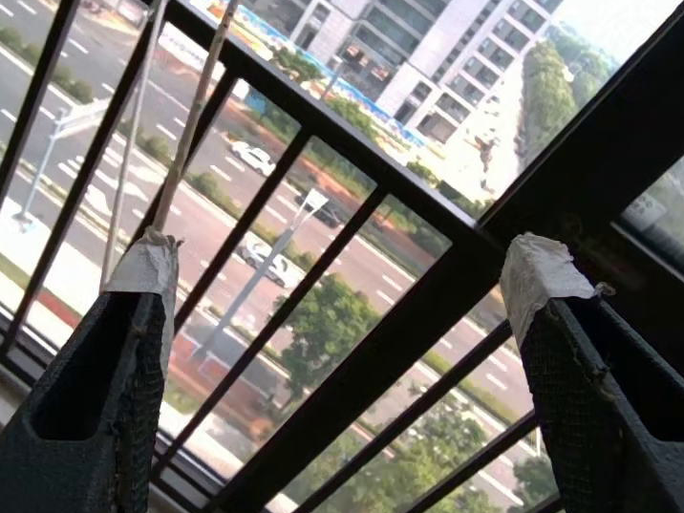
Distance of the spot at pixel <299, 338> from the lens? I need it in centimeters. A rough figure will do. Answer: 101
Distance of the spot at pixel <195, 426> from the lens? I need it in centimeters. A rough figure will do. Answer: 114
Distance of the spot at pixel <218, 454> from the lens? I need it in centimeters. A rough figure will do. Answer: 117
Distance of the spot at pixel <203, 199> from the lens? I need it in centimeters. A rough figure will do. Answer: 96
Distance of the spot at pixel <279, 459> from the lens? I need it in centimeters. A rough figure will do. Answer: 107
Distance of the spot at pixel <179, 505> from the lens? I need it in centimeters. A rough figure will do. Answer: 113
